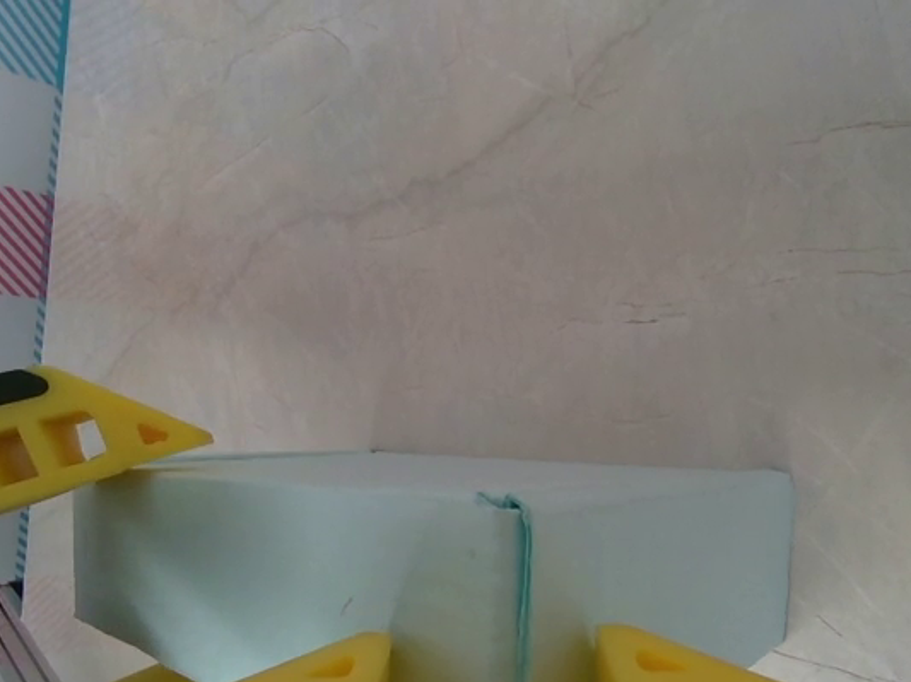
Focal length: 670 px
The gap from the gripper tips to the pale-blue paper box blank is around 0.055 metres.
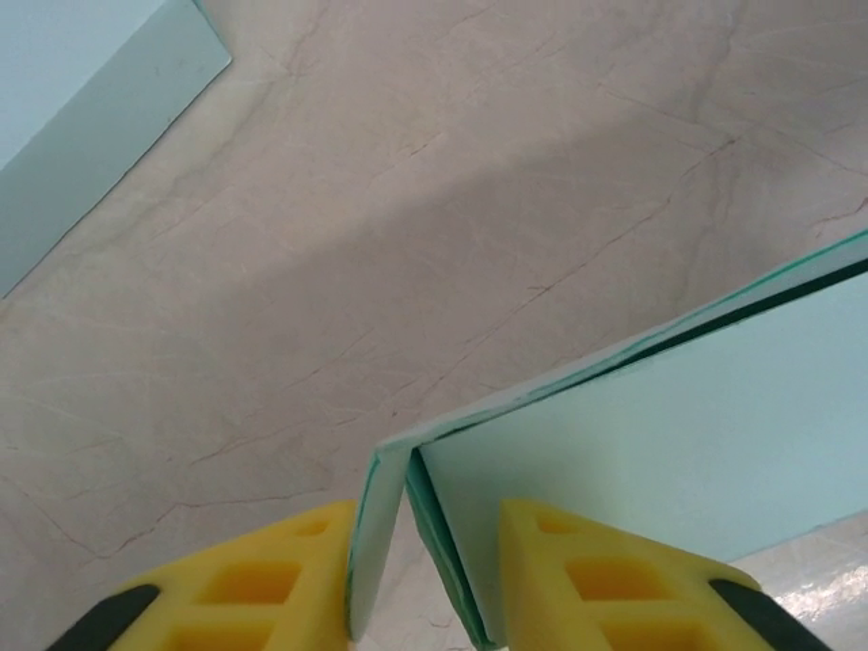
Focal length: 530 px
The gap from the gripper tips to the paper box at <709, 437> is around 0.052 metres.
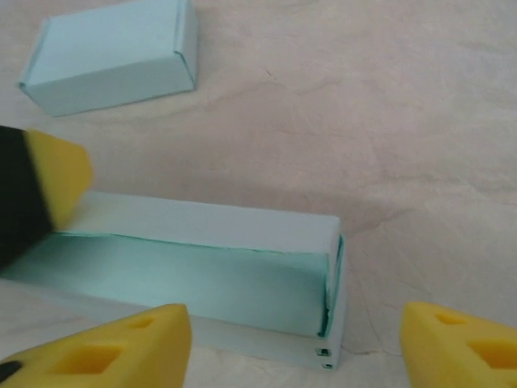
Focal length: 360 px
The gap from the gripper tips to the pale teal paper box at <126, 52> is around 0.316 metres.
